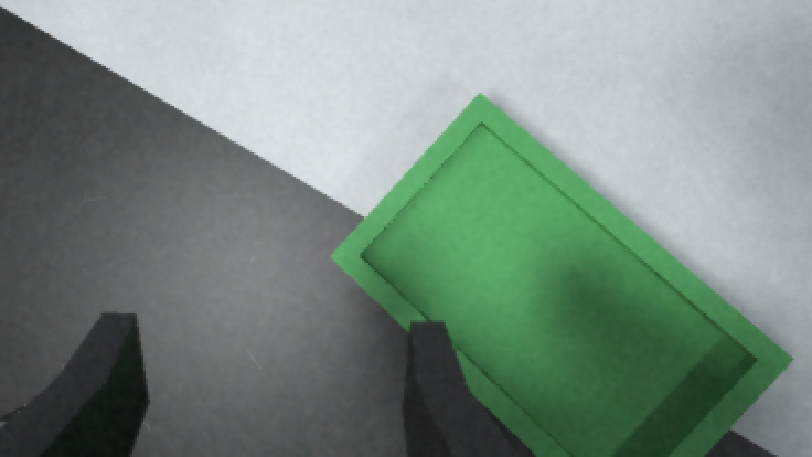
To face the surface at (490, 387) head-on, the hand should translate 2 in right and 3 in down.
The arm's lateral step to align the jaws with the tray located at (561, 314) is 3 in right.
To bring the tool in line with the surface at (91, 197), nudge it left.
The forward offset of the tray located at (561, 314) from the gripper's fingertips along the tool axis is 3 in.
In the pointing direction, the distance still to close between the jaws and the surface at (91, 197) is 5 in.
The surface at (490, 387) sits 8 in from the camera.
